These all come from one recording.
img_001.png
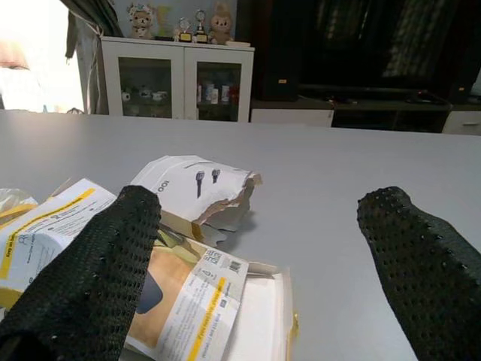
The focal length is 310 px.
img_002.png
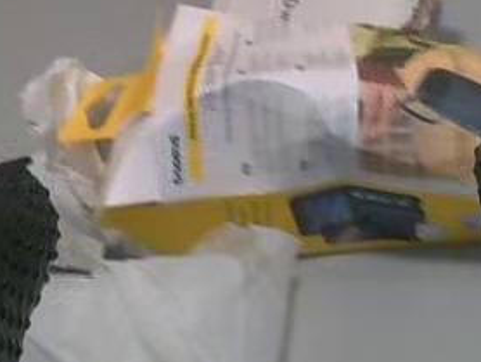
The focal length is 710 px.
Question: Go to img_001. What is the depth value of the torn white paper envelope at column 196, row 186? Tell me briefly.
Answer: It's about 10.7 in away.

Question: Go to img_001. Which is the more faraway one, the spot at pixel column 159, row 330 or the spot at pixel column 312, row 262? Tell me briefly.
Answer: the spot at pixel column 312, row 262

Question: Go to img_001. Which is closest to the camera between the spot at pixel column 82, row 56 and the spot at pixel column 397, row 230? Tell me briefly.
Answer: Closer: the spot at pixel column 397, row 230

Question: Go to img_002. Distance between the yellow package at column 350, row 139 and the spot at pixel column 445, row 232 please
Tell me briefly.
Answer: It comes to 1.9 in.

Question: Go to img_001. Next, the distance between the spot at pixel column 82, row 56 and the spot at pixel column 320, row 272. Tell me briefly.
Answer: My estimate is 64.1 in.

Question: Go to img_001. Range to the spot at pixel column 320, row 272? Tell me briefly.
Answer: 10.1 in, roughly.

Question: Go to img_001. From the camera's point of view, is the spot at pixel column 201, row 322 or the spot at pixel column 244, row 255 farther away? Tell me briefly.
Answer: The spot at pixel column 244, row 255, it's more distant.

